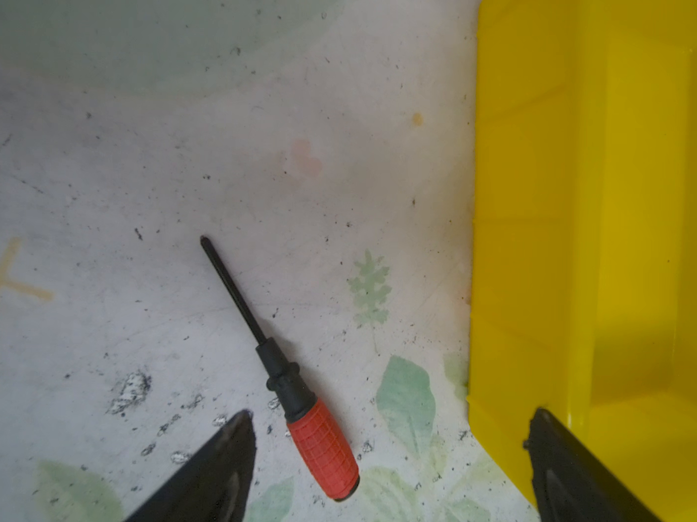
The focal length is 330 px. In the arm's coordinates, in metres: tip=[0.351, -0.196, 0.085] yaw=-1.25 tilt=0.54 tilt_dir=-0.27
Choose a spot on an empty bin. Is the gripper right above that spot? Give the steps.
Empty bin: pixel (522, 214)
Going straight down, the gripper lands at: (346, 353)
Error right in the picture ≈ 0.064 m
Error up in the picture ≈ 0.061 m
Picture right, in the arm's axes = (cos(yaw), sin(yaw)) = (cos(-1.25), sin(-1.25)) = (0.315, -0.949)
Picture up, in the arm's axes = (-sin(yaw), cos(yaw)) = (0.949, 0.315)
Move = error right × picture right + error up × picture up = 0.064 × (0.315, -0.949) + 0.061 × (0.949, 0.315) = (0.078, -0.042) m
New position = tip + move = (0.351, -0.196) + (0.078, -0.042) = (0.429, -0.238) m
Length of the move = √(0.078² + (-0.042)²) = 0.089 m
Lined up (within 0.02 m)? 0.089 ≥ 0.02, so no
